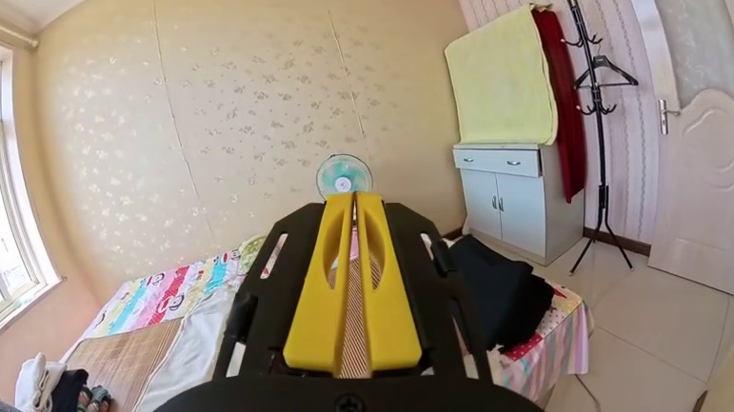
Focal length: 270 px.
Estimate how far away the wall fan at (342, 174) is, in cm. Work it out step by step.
Physical size ~ 34.2 cm
Edge pixels: (316, 178), (369, 170)
Size in the image = sqrt((369 - 316)**2 + (178 - 170)**2) = 54 px
Depth = focal length * physical size / size in the image = 270 * 34.2 / 54 = 171.0 cm
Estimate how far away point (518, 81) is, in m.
1.53
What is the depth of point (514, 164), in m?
1.63
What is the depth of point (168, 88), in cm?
160.7
